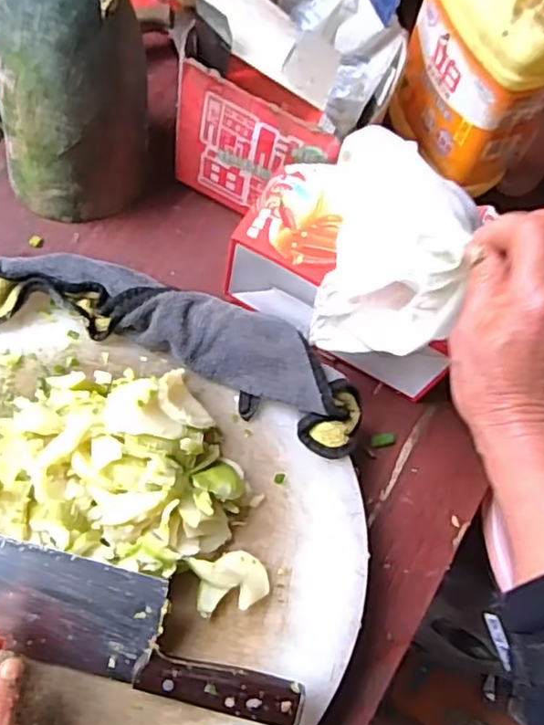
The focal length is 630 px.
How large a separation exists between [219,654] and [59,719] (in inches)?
5.14

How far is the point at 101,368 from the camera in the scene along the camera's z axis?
55.6 cm

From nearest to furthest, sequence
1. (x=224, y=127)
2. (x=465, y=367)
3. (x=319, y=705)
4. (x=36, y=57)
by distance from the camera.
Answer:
(x=465, y=367), (x=319, y=705), (x=36, y=57), (x=224, y=127)

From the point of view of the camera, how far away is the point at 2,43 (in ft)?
1.861

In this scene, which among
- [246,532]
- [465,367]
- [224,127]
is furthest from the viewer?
[224,127]

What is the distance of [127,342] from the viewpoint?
563mm

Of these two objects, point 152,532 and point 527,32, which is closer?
point 152,532

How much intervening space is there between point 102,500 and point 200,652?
14.1cm

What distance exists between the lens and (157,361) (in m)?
0.561

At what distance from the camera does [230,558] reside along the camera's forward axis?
0.478 metres

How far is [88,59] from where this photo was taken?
0.560 meters

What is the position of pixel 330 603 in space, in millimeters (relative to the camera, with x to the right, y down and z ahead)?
(47, 192, 485)

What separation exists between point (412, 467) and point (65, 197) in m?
0.429

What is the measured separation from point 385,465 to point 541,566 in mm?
262

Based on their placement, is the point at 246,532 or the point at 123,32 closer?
the point at 246,532

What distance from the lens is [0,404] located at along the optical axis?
20.73 inches

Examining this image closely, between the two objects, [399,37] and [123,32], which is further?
[399,37]

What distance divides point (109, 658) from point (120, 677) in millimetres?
17

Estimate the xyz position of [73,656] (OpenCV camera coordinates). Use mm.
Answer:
(-150, 222, 432)

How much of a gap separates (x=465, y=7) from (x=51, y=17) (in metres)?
0.331

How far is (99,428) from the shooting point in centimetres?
47.6

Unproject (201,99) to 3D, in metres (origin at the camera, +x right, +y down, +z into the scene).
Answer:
(-0.066, -0.222, 0.603)

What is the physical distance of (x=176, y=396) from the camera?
508mm
